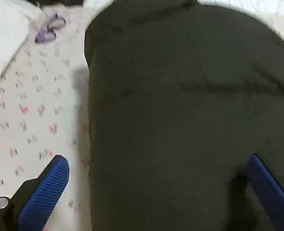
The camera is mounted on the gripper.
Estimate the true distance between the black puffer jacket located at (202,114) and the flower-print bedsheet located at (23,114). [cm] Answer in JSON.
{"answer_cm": 26.7}

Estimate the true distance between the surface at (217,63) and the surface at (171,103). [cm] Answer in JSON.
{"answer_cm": 5.6}

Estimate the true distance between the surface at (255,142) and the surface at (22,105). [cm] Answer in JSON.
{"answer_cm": 31.7}

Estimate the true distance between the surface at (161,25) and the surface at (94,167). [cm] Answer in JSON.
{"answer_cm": 14.5}

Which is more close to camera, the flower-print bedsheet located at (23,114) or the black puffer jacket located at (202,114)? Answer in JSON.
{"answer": "black puffer jacket"}

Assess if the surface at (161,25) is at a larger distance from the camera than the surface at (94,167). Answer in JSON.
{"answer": true}

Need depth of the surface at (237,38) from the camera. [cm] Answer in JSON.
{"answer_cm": 17.9}

